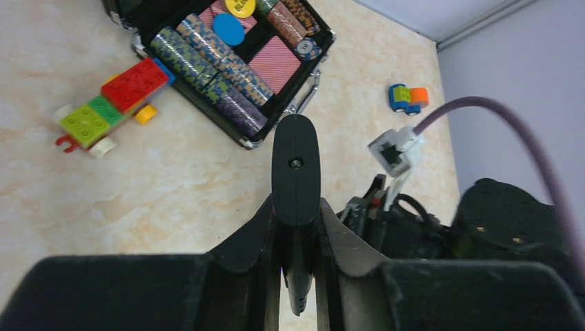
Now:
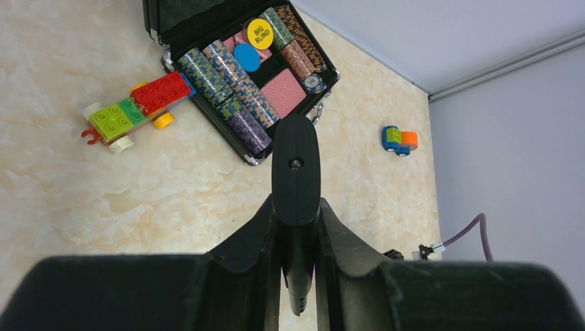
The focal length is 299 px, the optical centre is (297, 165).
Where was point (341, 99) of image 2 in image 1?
[340, 62]
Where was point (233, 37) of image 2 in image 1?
[210, 8]
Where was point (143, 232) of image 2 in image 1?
[143, 236]
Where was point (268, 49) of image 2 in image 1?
[251, 17]
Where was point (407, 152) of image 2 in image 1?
[418, 111]
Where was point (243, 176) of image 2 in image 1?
[242, 162]
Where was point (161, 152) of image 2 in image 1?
[149, 149]
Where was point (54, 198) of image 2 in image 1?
[40, 215]
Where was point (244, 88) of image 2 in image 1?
[229, 65]
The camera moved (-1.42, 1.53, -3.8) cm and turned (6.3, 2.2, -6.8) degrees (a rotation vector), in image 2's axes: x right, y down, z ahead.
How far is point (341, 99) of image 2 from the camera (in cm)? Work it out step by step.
In image 1: (340, 62)
Lens distortion: small
Without the rotation = (340, 62) rotated by (-6.3, -2.2, 6.8) degrees = (337, 103)
Parallax in x = 337 − 341 = -4 px, too small to triangulate
Depth by eye ≈ 67.4 cm
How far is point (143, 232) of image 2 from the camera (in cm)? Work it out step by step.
In image 1: (143, 236)
Lens distortion: small
Without the rotation = (143, 236) rotated by (-6.3, -2.2, 6.8) degrees = (113, 253)
Parallax in x = 113 − 143 = -30 px
Pixels from centre = 113 − 297 = -184 px
Depth = (focal length × move right − pixels from centre × move ahead) ÷ parallax = (299 × (-1.42) − (-184) × (-3.8)) ÷ (-30) = (-424.58 − 699.2) ÷ (-30) = -1123.78 ÷ (-30) = 37.5 cm
